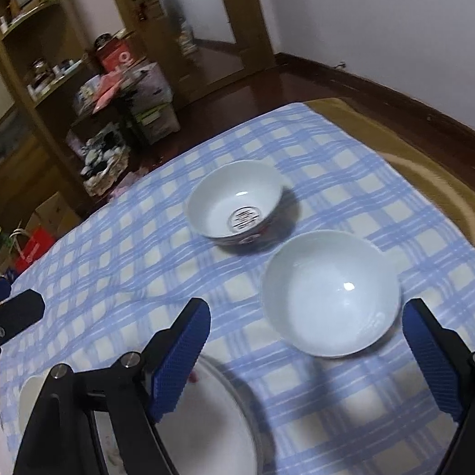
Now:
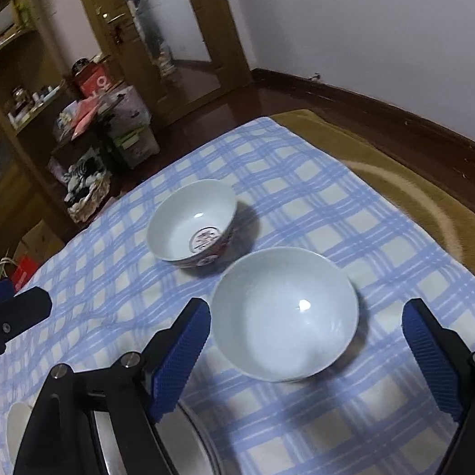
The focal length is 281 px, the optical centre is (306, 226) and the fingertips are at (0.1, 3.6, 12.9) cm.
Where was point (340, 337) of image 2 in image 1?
[381, 318]
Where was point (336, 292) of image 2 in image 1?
[379, 276]
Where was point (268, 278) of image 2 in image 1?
[315, 258]
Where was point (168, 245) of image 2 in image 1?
[207, 221]
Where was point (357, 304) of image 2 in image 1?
[399, 288]
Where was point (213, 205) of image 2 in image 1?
[256, 185]
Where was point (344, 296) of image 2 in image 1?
[386, 280]
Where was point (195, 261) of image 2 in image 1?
[239, 239]
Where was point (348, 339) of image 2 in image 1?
[390, 320]
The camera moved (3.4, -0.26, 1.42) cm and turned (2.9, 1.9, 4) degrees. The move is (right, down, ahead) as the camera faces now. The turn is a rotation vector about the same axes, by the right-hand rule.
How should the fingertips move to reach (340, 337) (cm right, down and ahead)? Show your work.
In image 1: (381, 318)
Lens distortion: too large to triangulate
Estimated depth ~ 20.2 cm
Right of the camera ~ 2.6 cm
Down from the camera ~ 8.5 cm
Offset = (right, down, depth) - fingertips = (2.6, 8.5, 20.2) - (0.1, 3.6, 12.9) = (2.5, 4.9, 7.3) cm
If I closed now, would that point be between the fingertips? no
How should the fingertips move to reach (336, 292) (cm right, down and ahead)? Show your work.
In image 1: (379, 276)
Lens distortion: small
With the camera's turn undone = (379, 276) rotated by (-2.9, -1.9, -4) degrees = (374, 285)
Shift in x = 374 - 336 = 38 px
Pixels from centre = 374 - 306 = 68 px
Depth = (focal length * move right - pixels from centre * move ahead) / shift = (281 * 3.4 - 68 * 1.42) / 38 = (955.4 - 96.56) / 38 = 858.84 / 38 = 22.6 cm
Right of the camera ~ 2.4 cm
Down from the camera ~ 5.5 cm
Offset = (right, down, depth) - fingertips = (2.4, 5.5, 22.6) - (0.1, 3.6, 12.9) = (2.3, 1.9, 9.7) cm
If I closed now, would that point be between the fingertips? no
